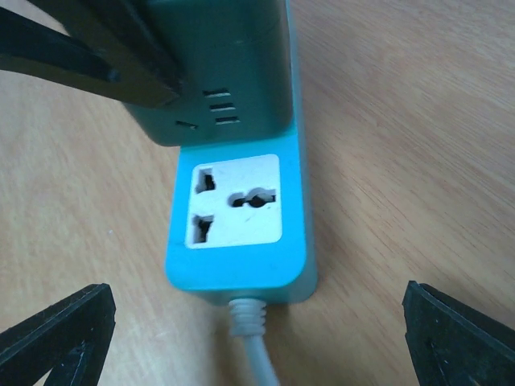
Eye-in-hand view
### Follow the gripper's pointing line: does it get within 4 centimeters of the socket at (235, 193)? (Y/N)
Y

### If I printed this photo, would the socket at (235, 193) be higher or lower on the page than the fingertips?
higher

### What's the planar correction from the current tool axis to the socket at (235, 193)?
left 0.3 inches; up 0.9 inches

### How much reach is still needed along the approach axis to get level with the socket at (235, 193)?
1.2 inches

